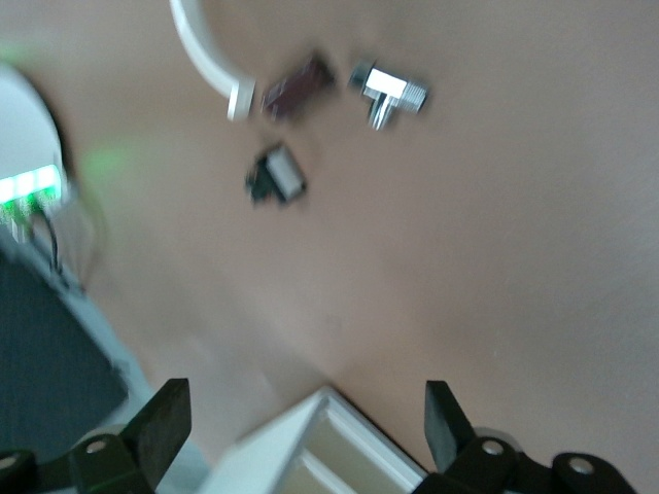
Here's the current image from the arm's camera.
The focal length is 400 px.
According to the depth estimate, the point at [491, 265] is 34.0 centimetres from the camera.
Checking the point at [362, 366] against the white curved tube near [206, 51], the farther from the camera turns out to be the point at [362, 366].
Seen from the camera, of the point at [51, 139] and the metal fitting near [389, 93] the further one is the point at [51, 139].
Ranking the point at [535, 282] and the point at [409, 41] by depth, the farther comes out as the point at [535, 282].
